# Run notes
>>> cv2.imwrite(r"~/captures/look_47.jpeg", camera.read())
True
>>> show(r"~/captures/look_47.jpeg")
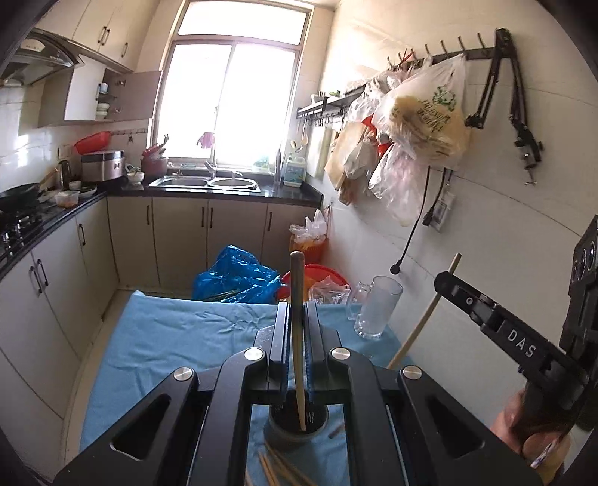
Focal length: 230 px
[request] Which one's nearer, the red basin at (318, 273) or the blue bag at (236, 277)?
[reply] the blue bag
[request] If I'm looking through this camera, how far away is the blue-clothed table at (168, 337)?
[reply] 16.6 in
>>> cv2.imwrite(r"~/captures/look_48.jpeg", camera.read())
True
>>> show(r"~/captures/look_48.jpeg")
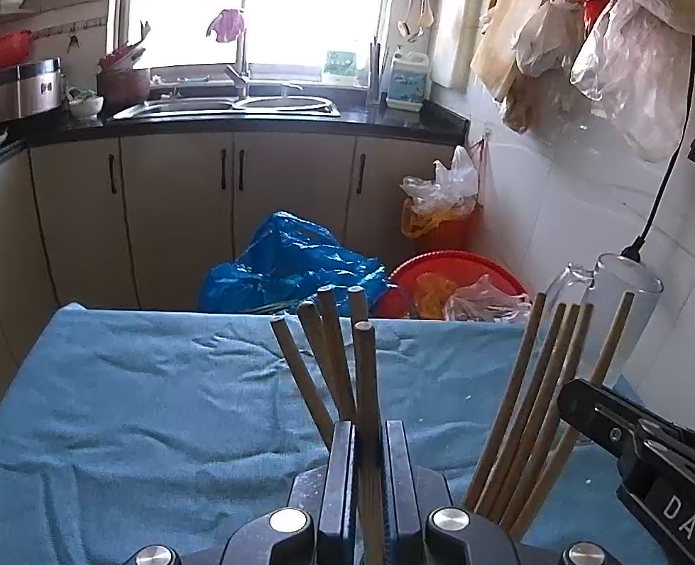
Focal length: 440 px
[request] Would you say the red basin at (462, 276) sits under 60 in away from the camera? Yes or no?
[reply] yes
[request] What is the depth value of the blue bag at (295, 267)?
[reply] 32.4 in
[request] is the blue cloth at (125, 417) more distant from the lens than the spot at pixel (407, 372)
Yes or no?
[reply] no
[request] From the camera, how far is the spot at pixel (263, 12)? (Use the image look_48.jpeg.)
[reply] 61.9 in
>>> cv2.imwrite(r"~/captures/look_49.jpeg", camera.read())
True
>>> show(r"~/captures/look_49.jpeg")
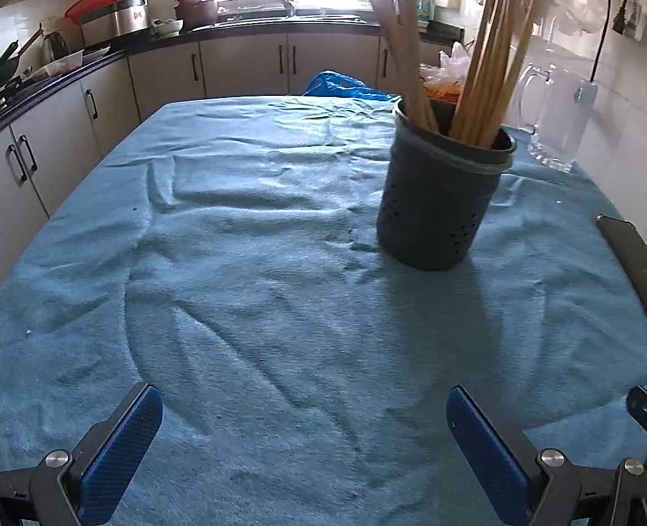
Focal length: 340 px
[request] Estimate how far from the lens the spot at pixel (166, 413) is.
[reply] 5.9 in
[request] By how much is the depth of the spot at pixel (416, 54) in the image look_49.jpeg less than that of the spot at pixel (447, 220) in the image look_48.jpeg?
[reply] 38.9 in
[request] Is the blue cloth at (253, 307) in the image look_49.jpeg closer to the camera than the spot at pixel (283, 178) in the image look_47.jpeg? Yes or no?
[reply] yes
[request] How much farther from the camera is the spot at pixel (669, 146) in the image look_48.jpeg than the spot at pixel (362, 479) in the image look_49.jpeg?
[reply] 13.8 in
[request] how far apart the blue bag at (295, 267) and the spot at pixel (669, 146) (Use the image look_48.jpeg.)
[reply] 26.7 in
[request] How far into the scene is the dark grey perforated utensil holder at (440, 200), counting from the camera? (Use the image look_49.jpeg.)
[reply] 7.7 in
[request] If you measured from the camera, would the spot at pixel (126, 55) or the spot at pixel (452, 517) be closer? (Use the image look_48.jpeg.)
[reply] the spot at pixel (452, 517)
